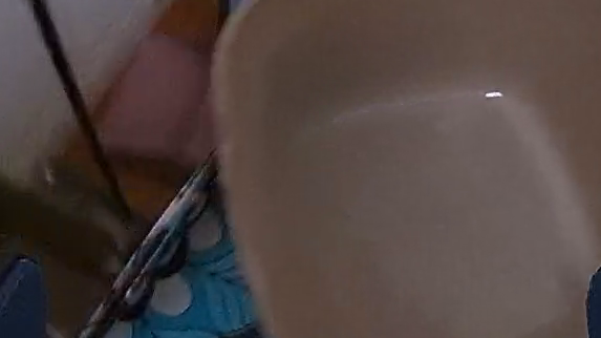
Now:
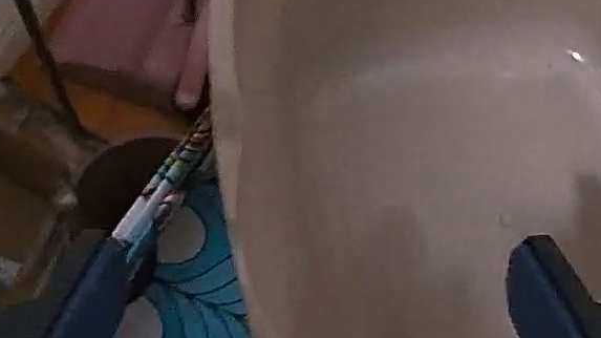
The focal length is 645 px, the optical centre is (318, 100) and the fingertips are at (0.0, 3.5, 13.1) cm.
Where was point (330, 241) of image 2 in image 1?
[308, 242]
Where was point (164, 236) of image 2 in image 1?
[193, 229]
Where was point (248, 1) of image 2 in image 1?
[237, 72]
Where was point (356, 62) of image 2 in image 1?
[326, 108]
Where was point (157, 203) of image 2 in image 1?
[187, 202]
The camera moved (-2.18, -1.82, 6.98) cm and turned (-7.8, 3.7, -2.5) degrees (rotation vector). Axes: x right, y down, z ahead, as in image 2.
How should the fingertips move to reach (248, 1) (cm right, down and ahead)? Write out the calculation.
In image 1: (237, 72)
Lens distortion: small
With the camera's turn undone = (237, 72) rotated by (7.8, -3.7, 2.5) degrees = (196, -22)
Shift in x = 196 - 248 = -52 px
Pixels from centre = 196 - 318 = -122 px
Depth = (focal length * move right - pixels from centre * move ahead) / shift = (645 * (-2.18) - (-122) * 6.98) / (-52) = (-1406.1 - (-851.56)) / (-52) = -554.54 / (-52) = 10.7 cm
Right of the camera = (x - centre x) * depth / focal length = (248 - 318) * 10.7 / 645 = -1.2 cm
Down from the camera = (y - centre y) * depth / focal length = (1 - 100) * 10.7 / 645 = -1.6 cm
From the fingertips = (right, down, depth) - fingertips = (-1.2, -1.6, 10.7) - (0.0, 3.5, 13.1) = (-1.2, -5.1, -2.4) cm
Would closing now pinch that exact spot? no
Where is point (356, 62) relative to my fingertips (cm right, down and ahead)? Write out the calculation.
In image 1: (326, 108)
Lens distortion: small
With the camera's turn undone = (326, 108) rotated by (7.8, -3.7, 2.5) degrees = (286, 19)
Shift in x = 286 - 356 = -70 px
Pixels from centre = 286 - 318 = -32 px
Depth = (focal length * move right - pixels from centre * move ahead) / shift = (645 * (-2.18) - (-32) * 6.98) / (-70) = (-1406.1 - (-223.36)) / (-70) = -1182.74 / (-70) = 16.9 cm
Right of the camera = (x - centre x) * depth / focal length = (356 - 318) * 16.9 / 645 = 1.0 cm
Down from the camera = (y - centre y) * depth / focal length = (62 - 100) * 16.9 / 645 = -1.0 cm
From the fingertips = (right, down, depth) - fingertips = (1.0, -1.0, 16.9) - (0.0, 3.5, 13.1) = (1.0, -4.5, 3.8) cm
Would closing now pinch that exact spot? no
